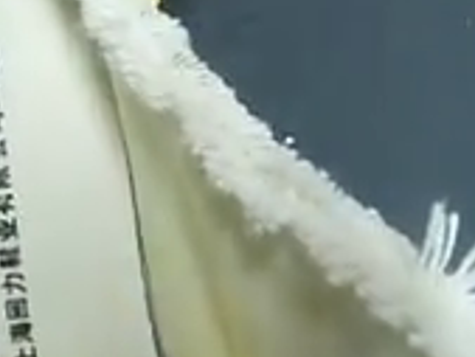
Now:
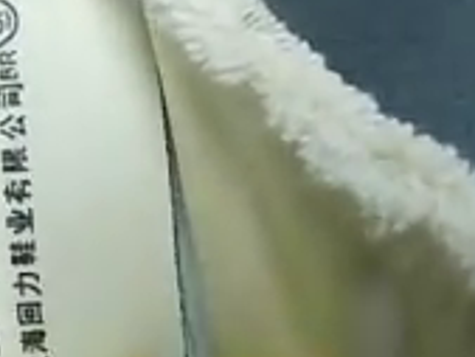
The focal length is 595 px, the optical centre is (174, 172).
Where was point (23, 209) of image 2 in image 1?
[8, 219]
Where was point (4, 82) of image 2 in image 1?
out of view
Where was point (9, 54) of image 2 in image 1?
out of view
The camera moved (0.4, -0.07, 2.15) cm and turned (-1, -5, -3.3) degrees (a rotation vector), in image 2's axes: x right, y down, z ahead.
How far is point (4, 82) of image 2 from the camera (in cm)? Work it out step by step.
Same point in image 1: out of view, so can't triangulate
Depth ≈ 9.8 cm
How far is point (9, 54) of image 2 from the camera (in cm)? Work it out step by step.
Same point in image 1: out of view, so can't triangulate
Depth ≈ 9.8 cm
